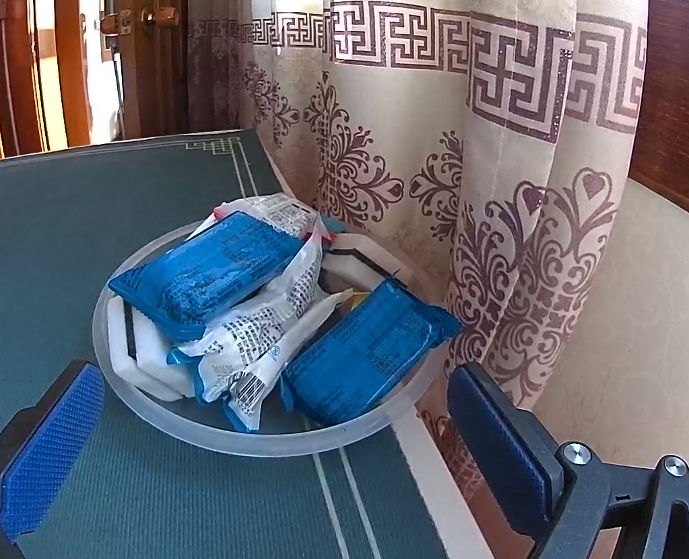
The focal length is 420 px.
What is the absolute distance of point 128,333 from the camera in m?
0.183

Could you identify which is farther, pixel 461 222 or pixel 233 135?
pixel 233 135

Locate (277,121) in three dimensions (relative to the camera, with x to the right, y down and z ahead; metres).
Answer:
(-0.088, -0.216, 0.532)

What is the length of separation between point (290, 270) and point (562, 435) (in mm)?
214

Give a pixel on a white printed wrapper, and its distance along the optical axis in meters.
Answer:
(266, 331), 0.216 meters

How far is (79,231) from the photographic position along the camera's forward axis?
35.8 cm

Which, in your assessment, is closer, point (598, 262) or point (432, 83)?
point (598, 262)

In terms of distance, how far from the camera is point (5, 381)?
0.659 feet

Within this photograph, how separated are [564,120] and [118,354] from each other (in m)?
0.238

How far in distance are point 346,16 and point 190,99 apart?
3.088ft

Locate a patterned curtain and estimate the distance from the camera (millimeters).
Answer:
(441, 90), 291 millimeters

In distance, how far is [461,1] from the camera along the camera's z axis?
24.9 centimetres

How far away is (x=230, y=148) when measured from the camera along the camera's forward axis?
0.571 m

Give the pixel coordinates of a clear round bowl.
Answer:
(273, 443)

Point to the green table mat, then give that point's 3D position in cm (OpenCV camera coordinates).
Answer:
(171, 526), at (-7.7, 12.2, 16.2)

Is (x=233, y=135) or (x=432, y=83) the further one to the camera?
(x=233, y=135)

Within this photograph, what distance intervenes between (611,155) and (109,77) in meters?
3.442

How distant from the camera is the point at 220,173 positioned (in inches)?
19.41

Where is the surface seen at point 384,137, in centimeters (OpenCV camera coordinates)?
(3.2, -10.5, 29.7)

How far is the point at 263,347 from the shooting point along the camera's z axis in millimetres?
209

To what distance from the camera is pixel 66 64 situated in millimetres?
1826
